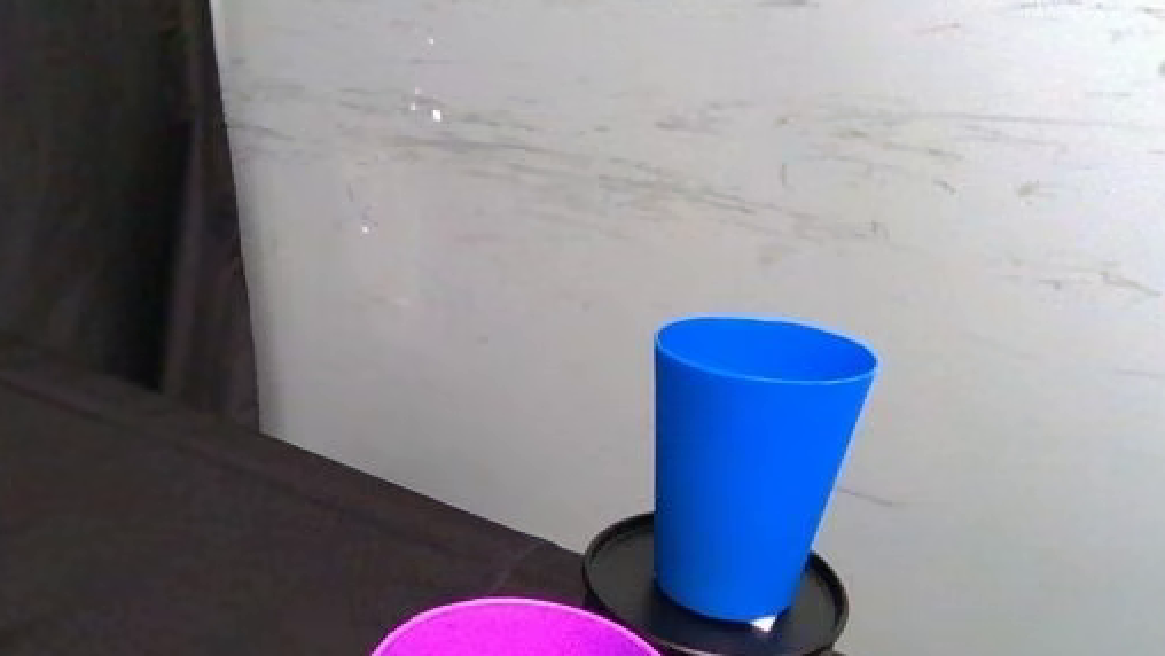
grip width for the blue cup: 0.051m
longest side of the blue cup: 0.094m
